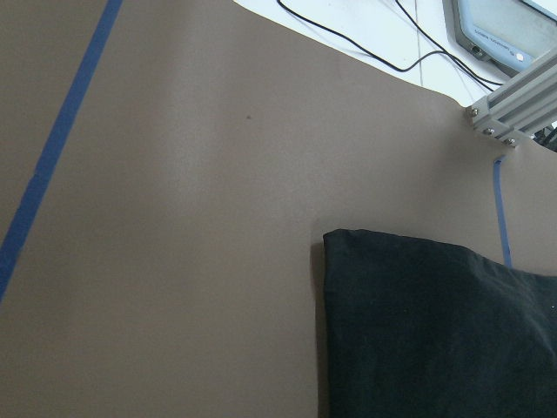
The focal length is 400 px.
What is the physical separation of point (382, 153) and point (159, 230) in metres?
0.216

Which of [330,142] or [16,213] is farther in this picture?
[330,142]

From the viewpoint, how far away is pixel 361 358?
28.5 centimetres

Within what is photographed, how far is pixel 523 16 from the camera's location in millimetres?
790

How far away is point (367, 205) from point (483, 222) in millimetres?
136

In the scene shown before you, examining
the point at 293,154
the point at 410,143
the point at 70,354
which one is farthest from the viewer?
the point at 410,143

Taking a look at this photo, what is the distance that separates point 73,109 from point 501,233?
0.392 meters

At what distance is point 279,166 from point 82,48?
16.6cm

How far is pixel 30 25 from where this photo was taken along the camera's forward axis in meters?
0.278

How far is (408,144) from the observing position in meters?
0.394

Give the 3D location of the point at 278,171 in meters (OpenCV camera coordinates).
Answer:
(-0.001, -0.032, 0.319)

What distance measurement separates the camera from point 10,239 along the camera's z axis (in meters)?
0.226

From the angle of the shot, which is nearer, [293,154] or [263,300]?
[263,300]

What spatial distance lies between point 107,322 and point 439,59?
2.115 ft

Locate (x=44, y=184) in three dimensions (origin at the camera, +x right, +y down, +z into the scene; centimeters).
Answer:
(-14.1, -1.6, 24.4)

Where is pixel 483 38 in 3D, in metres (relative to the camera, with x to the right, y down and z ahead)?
(0.350, -0.296, 0.691)

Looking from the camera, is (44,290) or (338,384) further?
(338,384)

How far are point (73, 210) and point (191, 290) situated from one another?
0.283 feet

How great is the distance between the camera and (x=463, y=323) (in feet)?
1.089

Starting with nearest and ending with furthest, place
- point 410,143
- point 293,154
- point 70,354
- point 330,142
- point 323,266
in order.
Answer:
point 70,354
point 323,266
point 293,154
point 330,142
point 410,143

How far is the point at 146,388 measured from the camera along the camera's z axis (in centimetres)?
22.7

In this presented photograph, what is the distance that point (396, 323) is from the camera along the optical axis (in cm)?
30.8

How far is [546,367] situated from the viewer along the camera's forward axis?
0.354m
